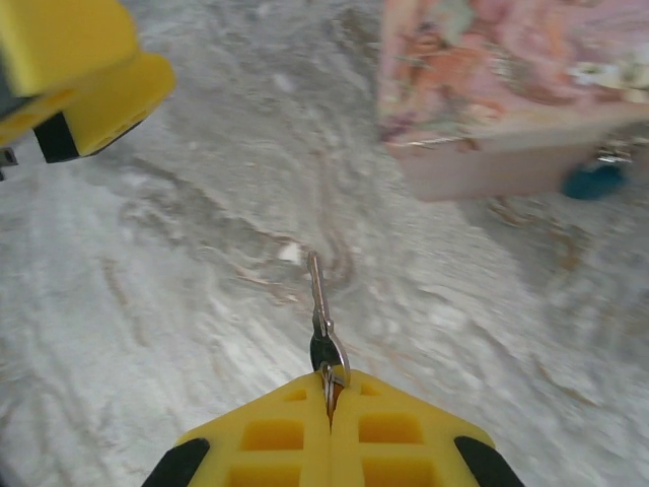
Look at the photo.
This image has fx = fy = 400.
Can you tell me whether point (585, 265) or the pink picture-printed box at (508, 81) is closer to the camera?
the pink picture-printed box at (508, 81)
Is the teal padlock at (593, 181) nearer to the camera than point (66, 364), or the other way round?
the teal padlock at (593, 181)
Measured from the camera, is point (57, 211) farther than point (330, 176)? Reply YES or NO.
YES
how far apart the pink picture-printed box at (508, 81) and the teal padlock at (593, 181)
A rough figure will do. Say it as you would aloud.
eight centimetres
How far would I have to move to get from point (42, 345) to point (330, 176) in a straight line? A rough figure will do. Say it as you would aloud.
thirty-six centimetres
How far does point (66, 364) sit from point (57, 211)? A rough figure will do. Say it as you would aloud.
nineteen centimetres
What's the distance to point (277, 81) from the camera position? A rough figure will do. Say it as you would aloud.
thirty-nine centimetres
